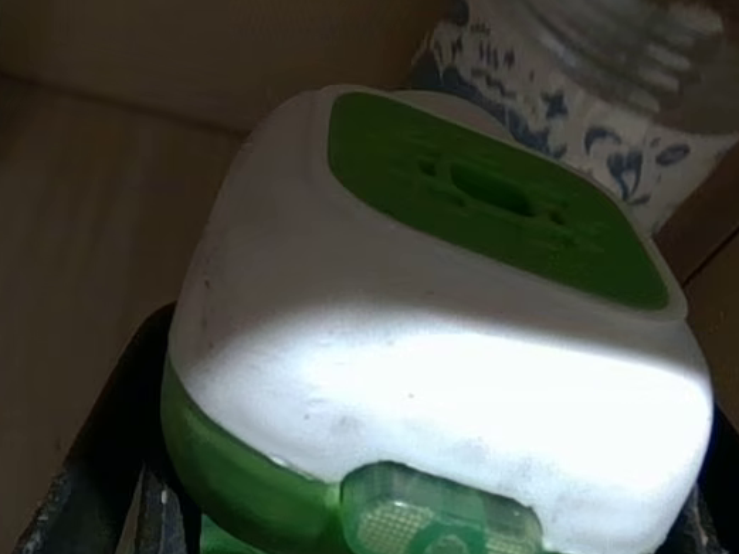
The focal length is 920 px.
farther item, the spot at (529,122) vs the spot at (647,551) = The spot at (529,122)
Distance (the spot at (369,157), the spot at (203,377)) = 1 inch
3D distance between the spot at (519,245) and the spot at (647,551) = 1 inch
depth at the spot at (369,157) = 3 inches
